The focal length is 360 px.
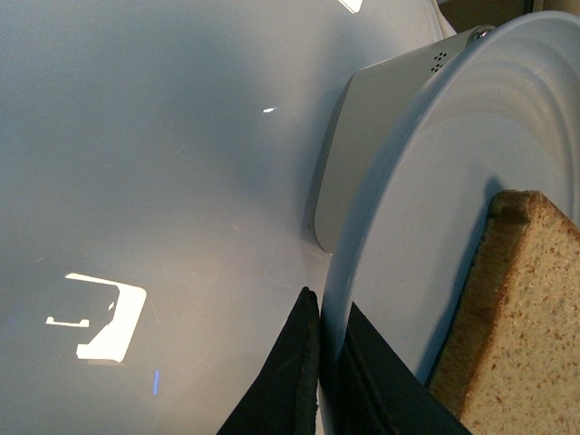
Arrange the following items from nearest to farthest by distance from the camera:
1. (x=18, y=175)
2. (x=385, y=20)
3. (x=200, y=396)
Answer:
(x=18, y=175)
(x=200, y=396)
(x=385, y=20)

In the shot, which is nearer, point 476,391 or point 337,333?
point 337,333

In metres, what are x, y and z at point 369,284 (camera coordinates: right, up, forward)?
(0.026, -0.020, 0.117)

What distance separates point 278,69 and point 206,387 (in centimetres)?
35.4

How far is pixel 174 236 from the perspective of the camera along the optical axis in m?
0.348

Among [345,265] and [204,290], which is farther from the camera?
[204,290]

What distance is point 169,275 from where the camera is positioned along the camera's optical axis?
1.135 feet

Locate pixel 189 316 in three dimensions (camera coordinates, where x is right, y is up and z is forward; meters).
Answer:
(-0.099, -0.093, 0.358)

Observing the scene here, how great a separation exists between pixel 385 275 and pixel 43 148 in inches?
11.41

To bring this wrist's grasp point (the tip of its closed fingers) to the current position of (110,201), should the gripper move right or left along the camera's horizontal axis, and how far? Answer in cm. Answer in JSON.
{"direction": "left", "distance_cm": 16.5}

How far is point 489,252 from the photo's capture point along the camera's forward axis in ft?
0.468

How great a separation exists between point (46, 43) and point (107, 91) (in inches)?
2.04

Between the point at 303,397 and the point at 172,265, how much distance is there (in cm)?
30.5

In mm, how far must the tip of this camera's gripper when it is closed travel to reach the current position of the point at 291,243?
324

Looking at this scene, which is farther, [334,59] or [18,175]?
[334,59]

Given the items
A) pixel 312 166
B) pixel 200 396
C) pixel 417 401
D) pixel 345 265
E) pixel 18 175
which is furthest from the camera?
pixel 312 166

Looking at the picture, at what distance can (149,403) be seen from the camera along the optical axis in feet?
1.100

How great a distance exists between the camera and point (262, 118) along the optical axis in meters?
0.399

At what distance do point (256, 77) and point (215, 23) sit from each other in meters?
0.066

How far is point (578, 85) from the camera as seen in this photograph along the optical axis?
0.153 m

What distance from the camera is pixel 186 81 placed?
35.0 centimetres

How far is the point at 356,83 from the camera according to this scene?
0.426 m

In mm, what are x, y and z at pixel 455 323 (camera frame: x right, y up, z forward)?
(65, -40, 142)

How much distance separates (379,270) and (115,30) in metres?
0.322

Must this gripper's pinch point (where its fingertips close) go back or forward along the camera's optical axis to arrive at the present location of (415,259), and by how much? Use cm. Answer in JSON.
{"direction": "forward", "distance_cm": 2.6}

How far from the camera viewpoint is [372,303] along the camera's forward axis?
119 millimetres

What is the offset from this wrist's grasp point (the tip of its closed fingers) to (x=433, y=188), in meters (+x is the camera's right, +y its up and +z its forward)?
(0.043, 0.033, 0.027)
